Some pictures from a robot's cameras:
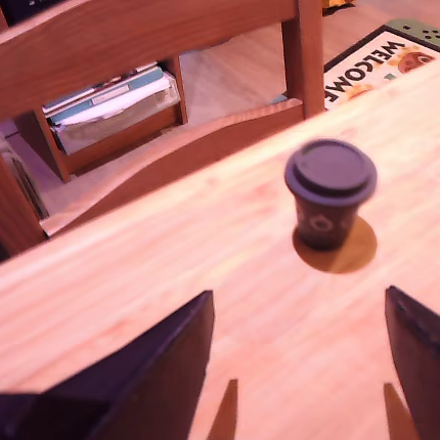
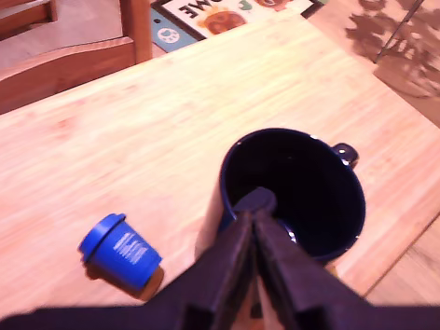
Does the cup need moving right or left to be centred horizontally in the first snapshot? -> left
